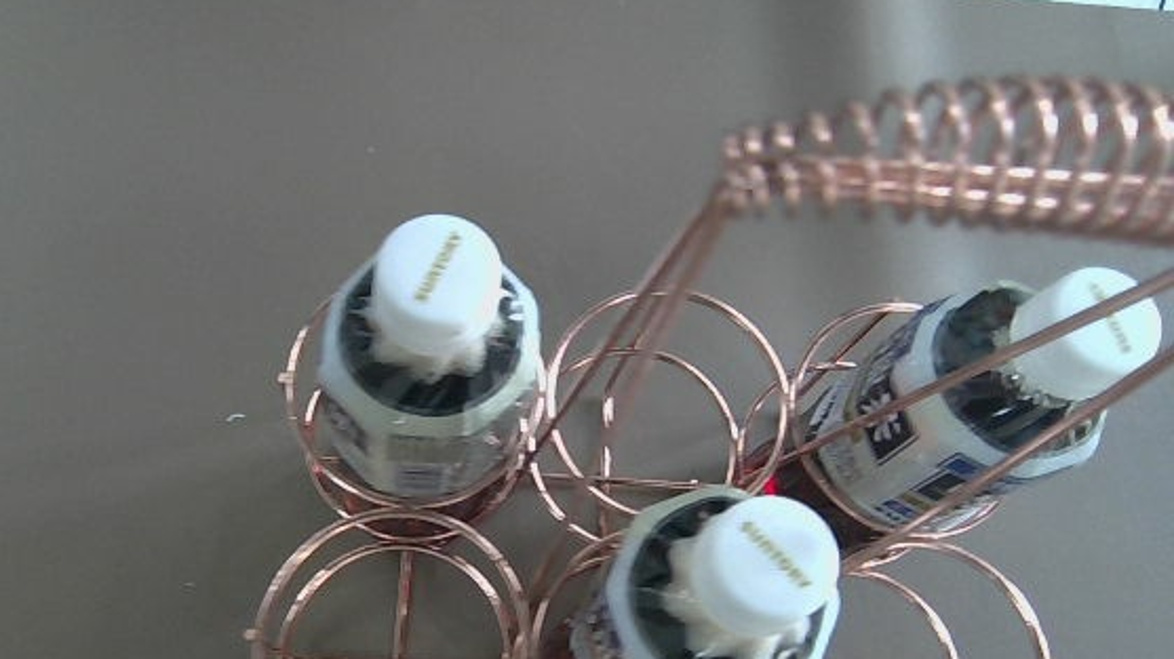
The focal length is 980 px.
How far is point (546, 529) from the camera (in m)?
0.449
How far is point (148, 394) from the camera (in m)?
0.450
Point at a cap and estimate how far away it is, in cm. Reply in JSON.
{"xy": [437, 272], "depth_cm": 27.2}
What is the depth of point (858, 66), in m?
0.534
